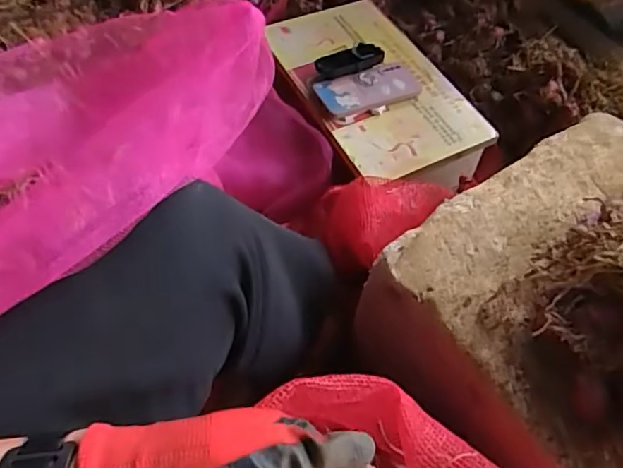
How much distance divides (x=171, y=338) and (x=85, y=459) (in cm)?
9.6

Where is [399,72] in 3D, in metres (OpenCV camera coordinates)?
(0.144, -0.264, 0.888)

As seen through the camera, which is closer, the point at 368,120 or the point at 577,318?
the point at 577,318

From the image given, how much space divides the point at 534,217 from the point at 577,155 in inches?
4.69

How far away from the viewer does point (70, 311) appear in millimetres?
340

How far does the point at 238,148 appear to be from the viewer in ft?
2.687

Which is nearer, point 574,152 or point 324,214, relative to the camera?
point 574,152

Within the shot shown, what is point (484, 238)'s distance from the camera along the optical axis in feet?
1.908

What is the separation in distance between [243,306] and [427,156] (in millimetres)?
473

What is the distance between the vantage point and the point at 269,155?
32.41 inches

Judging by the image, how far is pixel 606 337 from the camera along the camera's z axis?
0.440m

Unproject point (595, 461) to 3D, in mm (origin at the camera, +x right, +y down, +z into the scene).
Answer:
(232, 185, 459)

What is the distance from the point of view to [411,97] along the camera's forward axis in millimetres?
863

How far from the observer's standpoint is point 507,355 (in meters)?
0.513

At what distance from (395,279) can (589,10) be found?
1239 mm

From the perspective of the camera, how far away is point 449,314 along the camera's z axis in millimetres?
537

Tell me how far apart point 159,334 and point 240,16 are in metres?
0.221

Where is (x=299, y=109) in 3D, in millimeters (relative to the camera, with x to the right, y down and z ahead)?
(-19, -198, 865)

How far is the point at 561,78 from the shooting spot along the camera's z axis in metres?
0.994

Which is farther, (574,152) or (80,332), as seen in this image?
(574,152)

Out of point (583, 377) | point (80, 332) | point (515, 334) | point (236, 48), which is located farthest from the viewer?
point (515, 334)

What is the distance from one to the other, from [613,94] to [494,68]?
0.698ft

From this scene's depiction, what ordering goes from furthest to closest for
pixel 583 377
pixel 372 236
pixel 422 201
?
pixel 422 201 → pixel 372 236 → pixel 583 377
